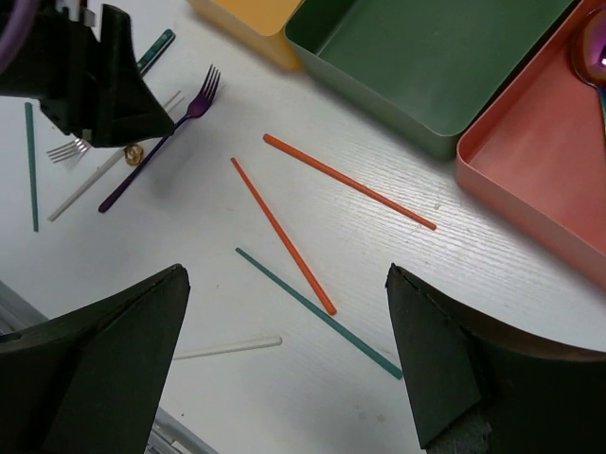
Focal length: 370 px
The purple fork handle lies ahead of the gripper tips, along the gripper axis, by 221 mm.
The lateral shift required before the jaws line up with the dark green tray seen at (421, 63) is 113 mm right.
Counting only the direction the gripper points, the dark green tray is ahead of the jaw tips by 251 mm.
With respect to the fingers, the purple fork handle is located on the left.
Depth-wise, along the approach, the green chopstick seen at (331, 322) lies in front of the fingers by 63 mm.
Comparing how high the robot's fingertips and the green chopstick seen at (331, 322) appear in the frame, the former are higher.
